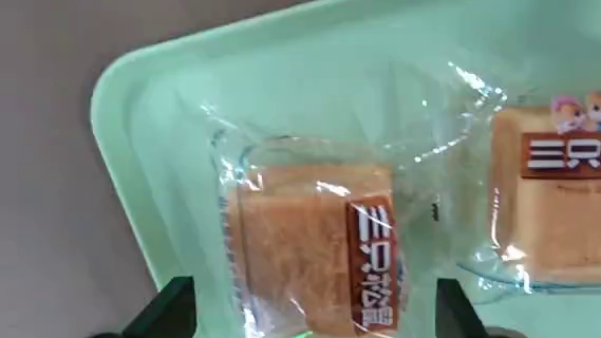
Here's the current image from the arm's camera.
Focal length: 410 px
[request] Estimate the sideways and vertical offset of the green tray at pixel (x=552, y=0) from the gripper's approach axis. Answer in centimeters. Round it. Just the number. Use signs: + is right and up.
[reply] (10, 11)
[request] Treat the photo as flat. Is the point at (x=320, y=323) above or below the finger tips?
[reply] below
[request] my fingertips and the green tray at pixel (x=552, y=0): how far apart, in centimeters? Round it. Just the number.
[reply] 16
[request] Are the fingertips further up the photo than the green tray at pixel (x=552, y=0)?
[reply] no
